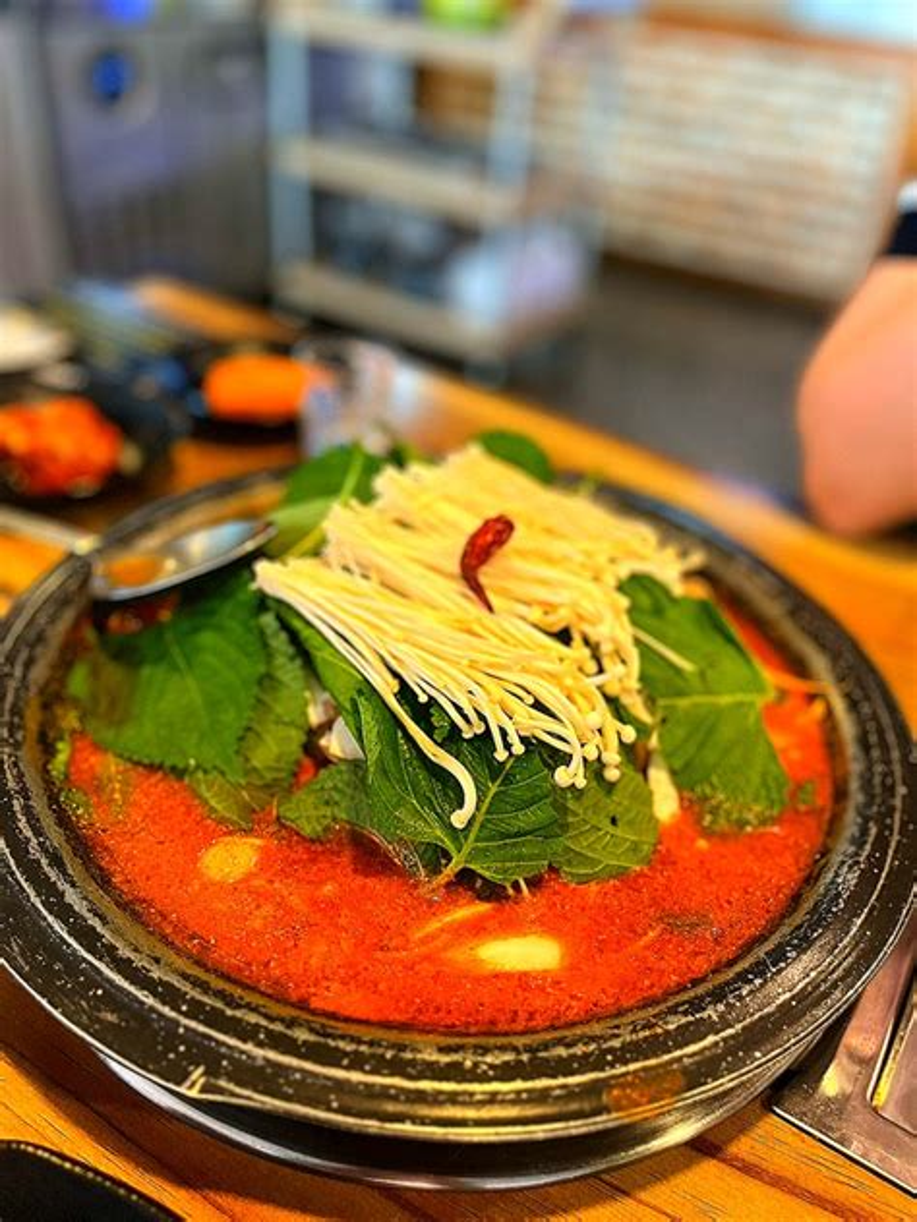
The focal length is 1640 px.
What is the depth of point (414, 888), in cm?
89.9
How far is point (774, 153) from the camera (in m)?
3.460
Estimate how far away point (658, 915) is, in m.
0.902
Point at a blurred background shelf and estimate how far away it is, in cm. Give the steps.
Location: (416, 316)
Endpoints: (277, 285), (575, 320)
Span in pixels = √((575 - 277)² + (320 - 285)²) = 300 px
True span ≈ 55.0 cm
Depth = focal length × true span / span in pixels = 1640 × 55.0 / 300 = 300.7 cm
